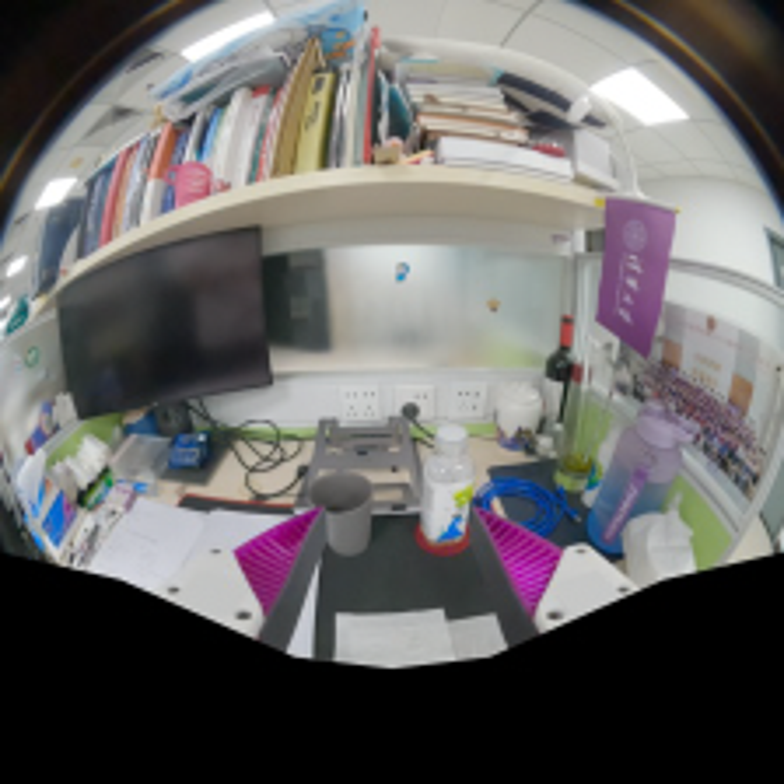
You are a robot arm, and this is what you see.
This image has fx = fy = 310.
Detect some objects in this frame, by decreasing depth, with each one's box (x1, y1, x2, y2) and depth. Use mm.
- dark wine bottle: [542, 315, 574, 427], 563 mm
- blue cable coil: [472, 480, 578, 539], 434 mm
- gray cup: [312, 472, 374, 556], 417 mm
- white paper sheet: [189, 511, 290, 560], 403 mm
- red coaster: [416, 525, 469, 556], 401 mm
- white plastic bottle: [581, 427, 623, 508], 383 mm
- white plastic bottle: [420, 424, 476, 542], 338 mm
- white paper sheet: [336, 609, 455, 668], 261 mm
- white paper sheet: [287, 564, 322, 658], 247 mm

